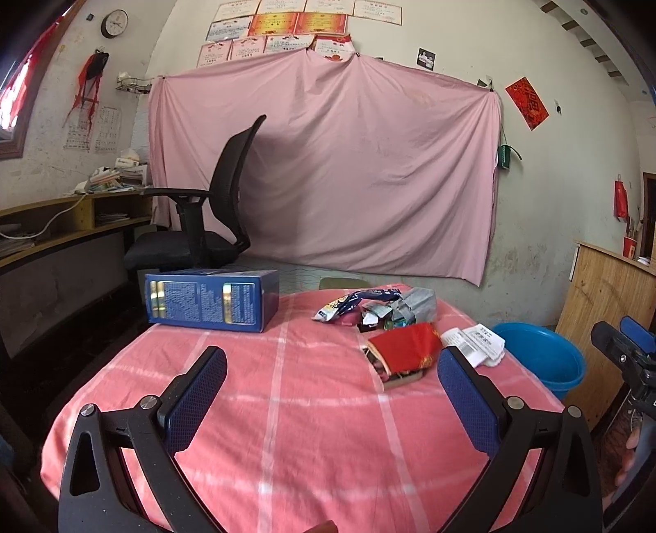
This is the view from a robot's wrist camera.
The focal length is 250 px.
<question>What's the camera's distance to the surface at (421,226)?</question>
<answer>It's about 1150 millimetres away.</answer>
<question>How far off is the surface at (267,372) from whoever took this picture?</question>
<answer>I'd estimate 249 millimetres.</answer>
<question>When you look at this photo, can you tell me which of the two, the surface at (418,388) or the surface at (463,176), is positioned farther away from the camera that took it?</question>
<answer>Looks like the surface at (463,176).</answer>
